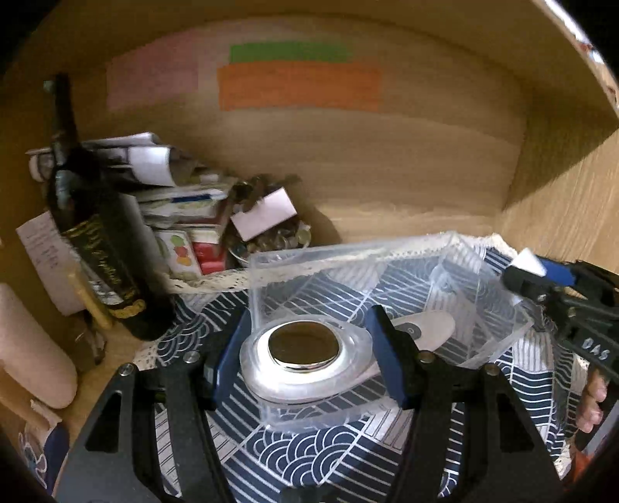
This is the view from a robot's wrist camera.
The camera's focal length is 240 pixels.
Question: i need the depth for the point at x=189, y=83
(in m) Roughly is fine.
Answer: Approx. 0.21 meters.

Question: Which is nearer in depth, the point at x=505, y=323 or the point at x=437, y=194?
Answer: The point at x=505, y=323.

Question: Tell me how far into the scene the point at x=425, y=214 sits, measured from the camera. (in m) Roughly is fine.
Answer: Approx. 0.37 meters.

Question: Ranking the point at x=284, y=283 and the point at x=171, y=180 by distance from the camera, which comes out farther?
Answer: The point at x=284, y=283.

Question: How far back from the lens is the point at x=380, y=187 (m)? Roughly is fine.
Answer: Approx. 0.34 meters.

Question: Now find how far the point at x=284, y=283 is from the point at x=425, y=214. (in m) Roughly is fine.
Answer: Approx. 0.27 meters.

